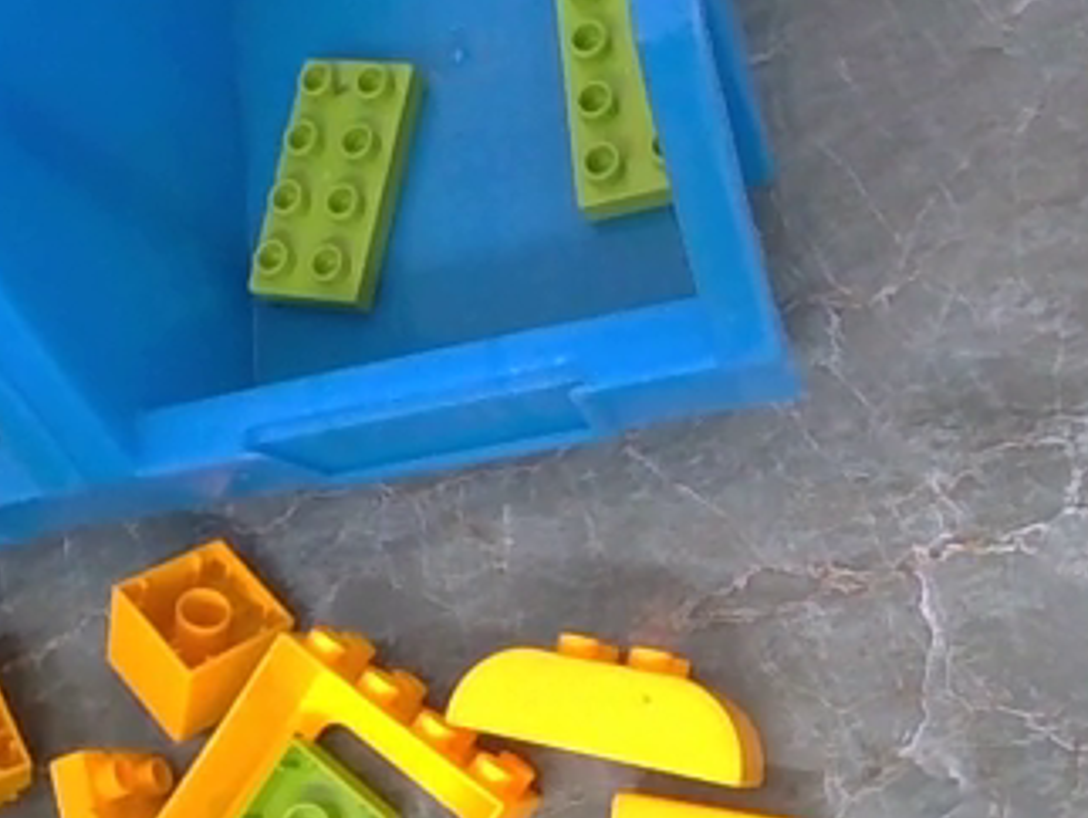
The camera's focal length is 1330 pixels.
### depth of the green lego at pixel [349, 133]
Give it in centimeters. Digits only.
33.0

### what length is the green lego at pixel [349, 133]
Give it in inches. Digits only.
2.5

